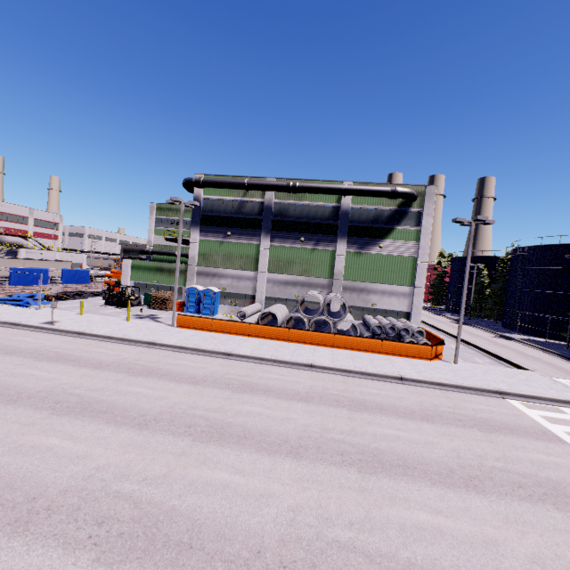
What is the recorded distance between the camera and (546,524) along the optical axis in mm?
6840

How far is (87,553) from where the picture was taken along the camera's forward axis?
5.16 meters

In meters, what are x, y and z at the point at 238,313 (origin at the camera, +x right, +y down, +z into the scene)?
(-4.14, 2.56, 25.22)

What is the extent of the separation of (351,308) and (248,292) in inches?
434

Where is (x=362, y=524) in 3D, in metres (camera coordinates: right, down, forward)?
(1.73, 5.32, 6.34)

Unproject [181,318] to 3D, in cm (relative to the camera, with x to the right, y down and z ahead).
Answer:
(-811, 261, 2228)

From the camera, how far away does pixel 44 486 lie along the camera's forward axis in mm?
6523

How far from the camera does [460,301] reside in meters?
59.7

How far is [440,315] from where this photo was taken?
54062 mm

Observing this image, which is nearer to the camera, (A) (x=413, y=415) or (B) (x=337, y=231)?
(A) (x=413, y=415)

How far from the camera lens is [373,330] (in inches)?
977

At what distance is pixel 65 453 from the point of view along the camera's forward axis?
25.1ft

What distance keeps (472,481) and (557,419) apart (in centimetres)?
834

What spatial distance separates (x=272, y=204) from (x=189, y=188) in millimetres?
9409

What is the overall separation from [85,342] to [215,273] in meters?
15.5

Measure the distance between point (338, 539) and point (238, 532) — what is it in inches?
82.4

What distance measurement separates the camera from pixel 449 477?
8.17m

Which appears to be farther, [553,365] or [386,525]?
[553,365]

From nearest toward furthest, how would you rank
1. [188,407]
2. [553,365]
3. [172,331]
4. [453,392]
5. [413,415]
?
1. [188,407]
2. [413,415]
3. [453,392]
4. [172,331]
5. [553,365]

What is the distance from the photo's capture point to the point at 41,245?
71.6 metres

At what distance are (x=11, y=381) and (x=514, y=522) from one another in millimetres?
17197

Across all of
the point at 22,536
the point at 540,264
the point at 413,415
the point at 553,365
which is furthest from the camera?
the point at 540,264

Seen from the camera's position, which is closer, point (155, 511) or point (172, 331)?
point (155, 511)
